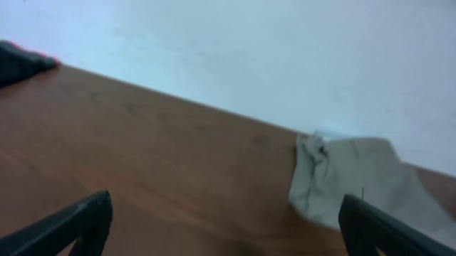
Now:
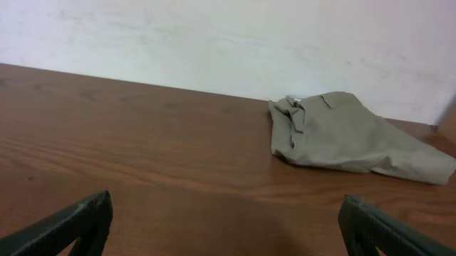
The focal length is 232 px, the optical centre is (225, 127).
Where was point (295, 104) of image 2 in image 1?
[322, 148]
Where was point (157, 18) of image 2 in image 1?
[201, 43]
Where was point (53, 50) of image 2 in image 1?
[106, 58]
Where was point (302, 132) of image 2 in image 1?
[320, 192]
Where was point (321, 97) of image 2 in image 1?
[352, 141]
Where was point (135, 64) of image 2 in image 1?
[176, 80]
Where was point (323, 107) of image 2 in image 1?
[351, 153]
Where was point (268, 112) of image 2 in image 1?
[294, 148]
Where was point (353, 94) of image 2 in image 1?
[387, 141]
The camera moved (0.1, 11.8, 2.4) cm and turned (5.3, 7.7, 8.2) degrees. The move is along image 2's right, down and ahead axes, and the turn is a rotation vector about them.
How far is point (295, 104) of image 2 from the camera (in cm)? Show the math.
In image 1: (322, 148)
Lens distortion: small
Without the rotation = (322, 148) rotated by (-5.3, -7.7, -8.2) degrees = (291, 157)
Parallax in y = 157 − 104 = 53 px
Pixels from centre = 157 − 127 = 30 px
Depth = (focal length × move down − pixels from centre × move ahead) / parallax = (232 × 11.8 − 30 × 2.4) / 53 = (2737.6 − 72) / 53 = 2665.6 / 53 = 50.3 cm
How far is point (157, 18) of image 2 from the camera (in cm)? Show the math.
In image 1: (201, 43)
Lens distortion: small
Without the rotation = (201, 43) rotated by (-5.3, -7.7, -8.2) degrees = (160, 71)
Parallax in y = 71 − 18 = 53 px
Pixels from centre = 71 − 127 = -56 px
Depth = (focal length × move down − pixels from centre × move ahead) / parallax = (232 × 11.8 − (-56) × 2.4) / 53 = (2737.6 − (-134.4)) / 53 = 2872 / 53 = 54.2 cm
